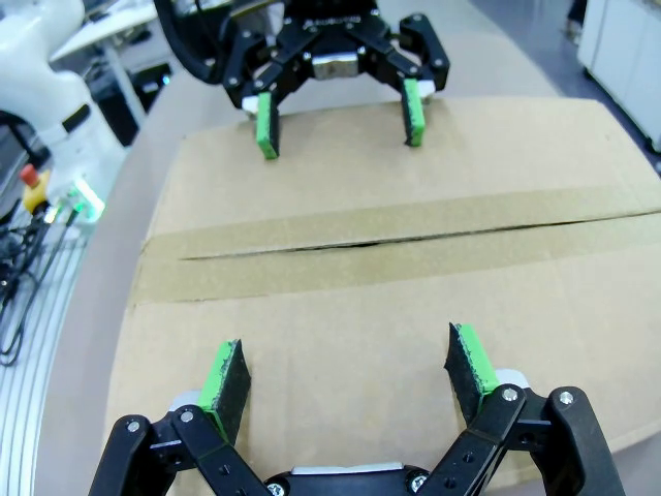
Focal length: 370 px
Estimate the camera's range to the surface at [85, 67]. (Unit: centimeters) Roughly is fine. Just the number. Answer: 301
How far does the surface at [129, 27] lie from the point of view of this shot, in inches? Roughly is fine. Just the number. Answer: 47
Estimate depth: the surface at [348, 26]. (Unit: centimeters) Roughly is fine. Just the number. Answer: 22
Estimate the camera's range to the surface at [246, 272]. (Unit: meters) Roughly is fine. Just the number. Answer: 0.18
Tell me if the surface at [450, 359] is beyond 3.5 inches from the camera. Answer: yep
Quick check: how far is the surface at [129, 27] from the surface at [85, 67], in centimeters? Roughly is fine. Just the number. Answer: 273
